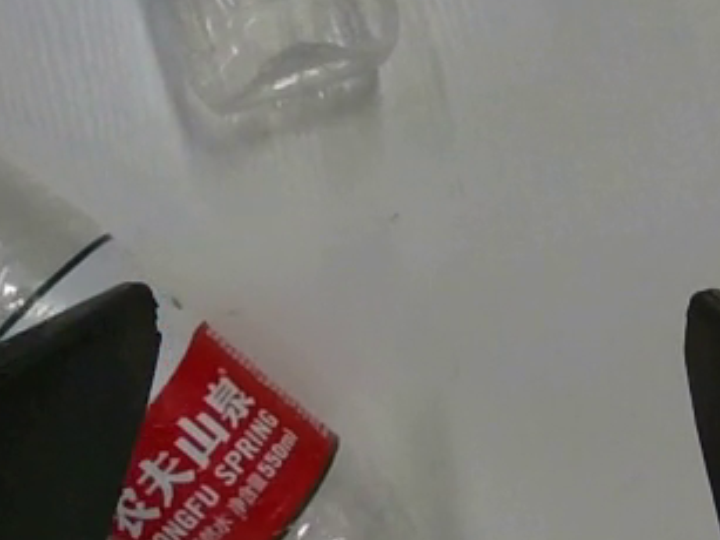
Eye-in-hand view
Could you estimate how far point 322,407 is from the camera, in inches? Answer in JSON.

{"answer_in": 12.3}

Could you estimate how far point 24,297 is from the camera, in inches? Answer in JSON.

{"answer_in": 10.1}

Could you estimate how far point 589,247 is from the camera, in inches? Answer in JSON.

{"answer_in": 12.8}

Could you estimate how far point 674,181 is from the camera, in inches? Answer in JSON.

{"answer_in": 12.9}

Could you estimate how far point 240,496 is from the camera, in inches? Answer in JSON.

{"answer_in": 9.7}

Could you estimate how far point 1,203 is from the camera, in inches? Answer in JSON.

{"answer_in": 11.0}

